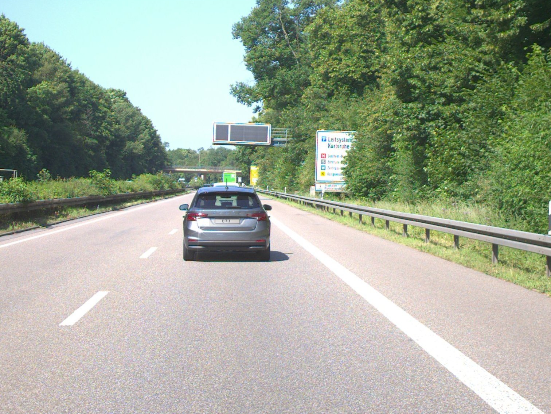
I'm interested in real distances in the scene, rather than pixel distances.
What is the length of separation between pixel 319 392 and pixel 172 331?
398 centimetres

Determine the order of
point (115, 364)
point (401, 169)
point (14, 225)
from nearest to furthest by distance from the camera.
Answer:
point (115, 364), point (14, 225), point (401, 169)

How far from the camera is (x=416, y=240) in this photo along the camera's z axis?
109 feet

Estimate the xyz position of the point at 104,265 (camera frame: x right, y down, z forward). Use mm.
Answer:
(-3197, 1081, 23308)

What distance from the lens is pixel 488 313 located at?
1515 centimetres

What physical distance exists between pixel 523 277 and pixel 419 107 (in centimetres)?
2620

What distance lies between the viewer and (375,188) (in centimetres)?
6143

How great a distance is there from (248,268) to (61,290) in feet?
18.8

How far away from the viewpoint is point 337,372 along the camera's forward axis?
10359 mm

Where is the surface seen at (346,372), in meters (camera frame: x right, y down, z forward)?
(0.58, 1.35, 10.29)

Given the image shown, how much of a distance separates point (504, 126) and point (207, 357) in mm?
29879

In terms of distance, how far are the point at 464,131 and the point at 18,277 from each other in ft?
85.4

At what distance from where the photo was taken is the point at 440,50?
4526cm

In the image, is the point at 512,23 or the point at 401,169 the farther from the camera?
the point at 401,169

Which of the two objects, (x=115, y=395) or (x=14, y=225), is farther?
(x=14, y=225)

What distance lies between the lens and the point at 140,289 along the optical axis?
1793 cm

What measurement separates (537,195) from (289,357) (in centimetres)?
1794

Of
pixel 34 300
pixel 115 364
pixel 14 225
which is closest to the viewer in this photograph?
pixel 115 364

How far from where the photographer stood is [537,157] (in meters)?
29.7

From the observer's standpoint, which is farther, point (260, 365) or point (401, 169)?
point (401, 169)

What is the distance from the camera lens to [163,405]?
343 inches

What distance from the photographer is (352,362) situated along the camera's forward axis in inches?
429

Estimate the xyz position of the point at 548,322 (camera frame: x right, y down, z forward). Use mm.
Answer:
(3084, 1298, 14167)
